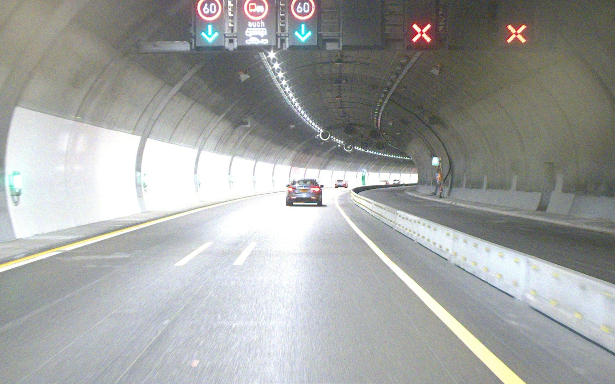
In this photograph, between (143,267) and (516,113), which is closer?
(143,267)

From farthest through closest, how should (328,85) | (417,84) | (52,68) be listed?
1. (328,85)
2. (417,84)
3. (52,68)

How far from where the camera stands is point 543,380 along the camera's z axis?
802 centimetres

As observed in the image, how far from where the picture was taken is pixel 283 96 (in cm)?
7588

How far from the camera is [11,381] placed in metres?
8.17

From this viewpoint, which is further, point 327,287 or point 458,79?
point 458,79

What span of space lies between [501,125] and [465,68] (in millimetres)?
6053

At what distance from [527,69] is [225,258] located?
84.0 ft

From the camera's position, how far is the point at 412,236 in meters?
26.8

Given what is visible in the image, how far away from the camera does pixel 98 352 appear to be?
9352 mm

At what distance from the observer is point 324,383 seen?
8.03m

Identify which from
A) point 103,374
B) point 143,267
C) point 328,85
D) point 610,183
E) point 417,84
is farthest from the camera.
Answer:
point 328,85

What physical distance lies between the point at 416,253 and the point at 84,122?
1367cm

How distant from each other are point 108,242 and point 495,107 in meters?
33.9

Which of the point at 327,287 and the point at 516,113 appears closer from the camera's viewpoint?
the point at 327,287

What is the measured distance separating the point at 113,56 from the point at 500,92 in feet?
82.3

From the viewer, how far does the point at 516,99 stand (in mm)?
48796

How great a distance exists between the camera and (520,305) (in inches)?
507

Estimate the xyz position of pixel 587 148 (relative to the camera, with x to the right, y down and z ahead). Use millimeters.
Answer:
(10417, -1455, 40461)

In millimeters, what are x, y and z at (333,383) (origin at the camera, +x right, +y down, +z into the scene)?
(204, 1421, 8033)

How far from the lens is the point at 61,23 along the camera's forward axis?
23701 millimetres

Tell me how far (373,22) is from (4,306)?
66.5 feet

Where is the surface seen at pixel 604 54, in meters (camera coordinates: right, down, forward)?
(8.92, -3.95, 32.73)
